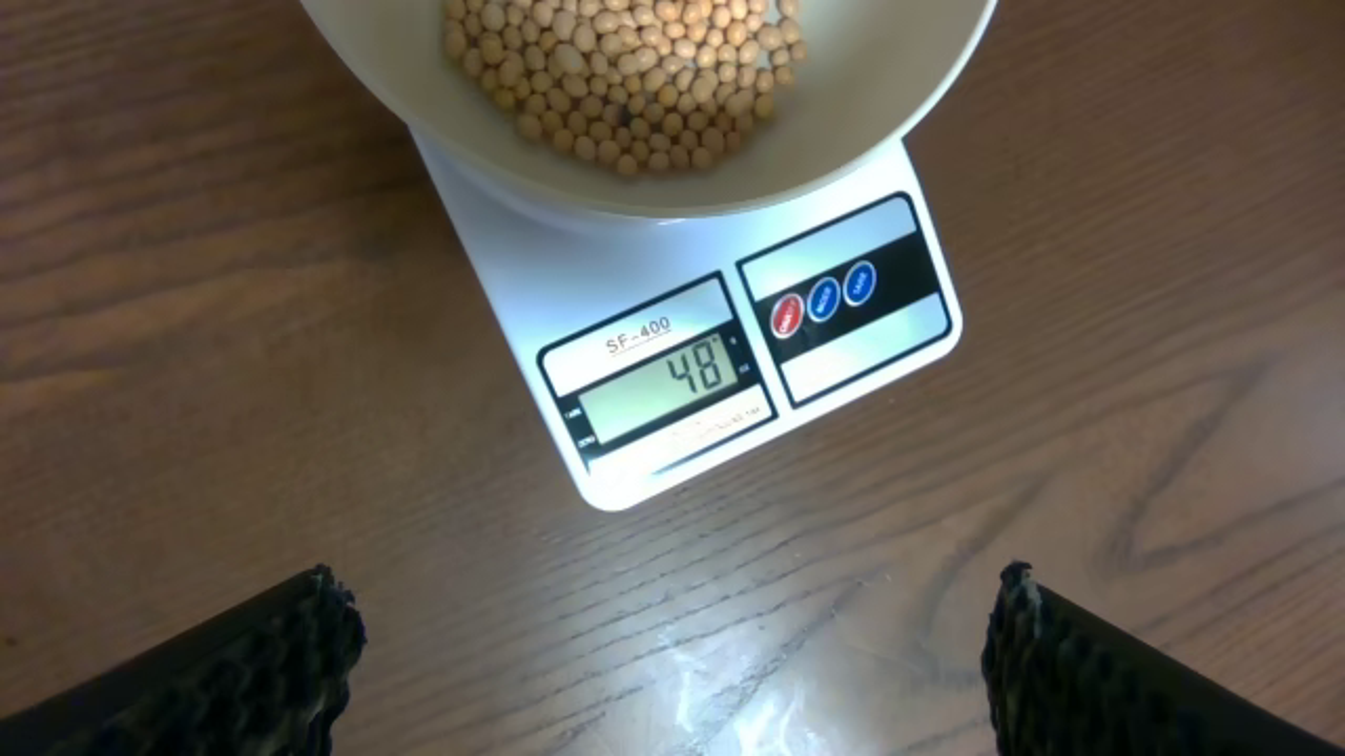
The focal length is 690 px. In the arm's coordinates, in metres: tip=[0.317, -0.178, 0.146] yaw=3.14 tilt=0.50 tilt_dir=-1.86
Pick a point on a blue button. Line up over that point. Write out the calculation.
Blue button: pixel (824, 299)
Spot straight below the gripper: (610, 488)
Offset right in the picture ~ 0.073 m
Offset up in the picture ~ 0.066 m
Picture right, in the arm's axes = (cos(yaw), sin(yaw)) = (cos(3.14), sin(3.14)) = (-1.000, 0.002)
Picture up, in the arm's axes = (-sin(yaw), cos(yaw)) = (-0.002, -1.000)
Move = offset right * picture right + offset up * picture up = 0.073 * (-1.000, 0.002) + 0.066 * (-0.002, -1.000) = (-0.073, -0.066) m
Goal = tip + move = (0.317, -0.178) + (-0.073, -0.066) = (0.244, -0.244) m
Distance to move = sqrt((-0.073)**2 + (-0.066)**2) = 0.098 m
Already lined up (within 0.02 m)? 0.098 >= 0.02, so no
